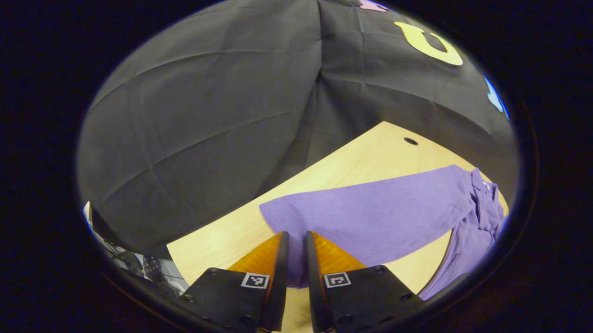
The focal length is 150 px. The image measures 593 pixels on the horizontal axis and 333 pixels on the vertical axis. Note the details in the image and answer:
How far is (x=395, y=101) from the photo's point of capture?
1.625 ft

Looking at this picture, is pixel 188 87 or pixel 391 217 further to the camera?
pixel 188 87

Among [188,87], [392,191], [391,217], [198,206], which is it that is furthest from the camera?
[198,206]

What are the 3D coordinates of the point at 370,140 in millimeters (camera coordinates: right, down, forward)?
(215, -99, 382)

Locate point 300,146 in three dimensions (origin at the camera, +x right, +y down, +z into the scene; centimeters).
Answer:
(3.3, -17.8, 95.7)

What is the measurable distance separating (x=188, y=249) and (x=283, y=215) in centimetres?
13.4

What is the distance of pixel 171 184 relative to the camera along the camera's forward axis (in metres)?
0.46

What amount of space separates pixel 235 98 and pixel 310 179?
0.54 m

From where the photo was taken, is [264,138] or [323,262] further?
[264,138]

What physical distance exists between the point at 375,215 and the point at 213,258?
0.673 feet

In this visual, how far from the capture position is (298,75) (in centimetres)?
66.0

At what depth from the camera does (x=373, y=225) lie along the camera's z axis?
0.15 m

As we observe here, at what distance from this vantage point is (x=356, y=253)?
0.12 meters

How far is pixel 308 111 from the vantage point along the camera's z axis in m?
0.85

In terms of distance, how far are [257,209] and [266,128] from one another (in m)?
0.61

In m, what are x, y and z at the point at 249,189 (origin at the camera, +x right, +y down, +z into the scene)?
(-0.263, 0.123, 0.807)

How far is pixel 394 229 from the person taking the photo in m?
0.14

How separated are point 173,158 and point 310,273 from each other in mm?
634

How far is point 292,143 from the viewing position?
2.913 ft

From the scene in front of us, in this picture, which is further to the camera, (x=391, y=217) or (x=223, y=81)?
(x=223, y=81)

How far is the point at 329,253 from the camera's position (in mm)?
91

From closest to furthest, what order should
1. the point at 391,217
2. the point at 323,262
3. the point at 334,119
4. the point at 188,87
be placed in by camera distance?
the point at 323,262, the point at 391,217, the point at 188,87, the point at 334,119

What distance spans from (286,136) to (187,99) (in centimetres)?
57.4
